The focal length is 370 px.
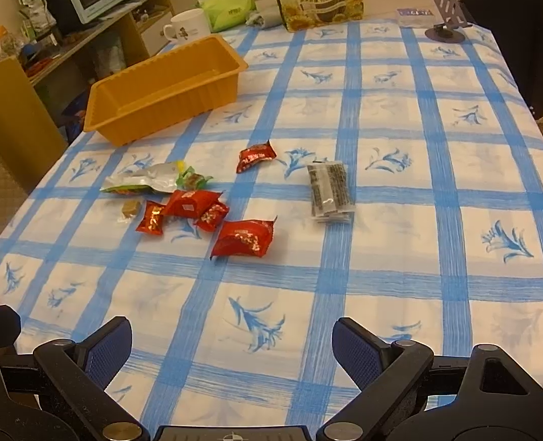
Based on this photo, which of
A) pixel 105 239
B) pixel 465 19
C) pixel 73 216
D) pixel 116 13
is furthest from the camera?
pixel 116 13

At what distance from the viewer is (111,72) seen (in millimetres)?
1397

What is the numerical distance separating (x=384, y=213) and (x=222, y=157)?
0.233 m

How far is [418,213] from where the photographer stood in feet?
1.243

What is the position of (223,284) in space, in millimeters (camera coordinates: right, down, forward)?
(-46, 62, 364)

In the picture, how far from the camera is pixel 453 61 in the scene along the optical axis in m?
0.582

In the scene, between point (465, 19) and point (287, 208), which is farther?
point (465, 19)

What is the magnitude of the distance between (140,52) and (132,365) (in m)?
1.429

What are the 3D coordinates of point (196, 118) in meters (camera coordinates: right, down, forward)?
(-0.120, -0.167, 0.591)

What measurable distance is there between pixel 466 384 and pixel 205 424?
0.259 metres

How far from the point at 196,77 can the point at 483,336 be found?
0.659 m

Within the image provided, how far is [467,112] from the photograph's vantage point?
0.481m

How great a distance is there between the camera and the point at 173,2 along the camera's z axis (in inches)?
59.13

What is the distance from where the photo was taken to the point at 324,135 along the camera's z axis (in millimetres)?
493

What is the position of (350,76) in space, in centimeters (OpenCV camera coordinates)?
(13.6, -23.9, 59.1)

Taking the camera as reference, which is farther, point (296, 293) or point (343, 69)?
point (343, 69)

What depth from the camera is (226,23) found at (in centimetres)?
87.6

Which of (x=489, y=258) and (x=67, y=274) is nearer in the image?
(x=489, y=258)

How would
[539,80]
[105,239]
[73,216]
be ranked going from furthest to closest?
[539,80] → [73,216] → [105,239]

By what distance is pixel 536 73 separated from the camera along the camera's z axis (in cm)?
97.0

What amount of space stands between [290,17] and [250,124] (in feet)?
1.261

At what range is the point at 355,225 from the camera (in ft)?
1.258

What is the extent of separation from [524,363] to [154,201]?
17.82 inches
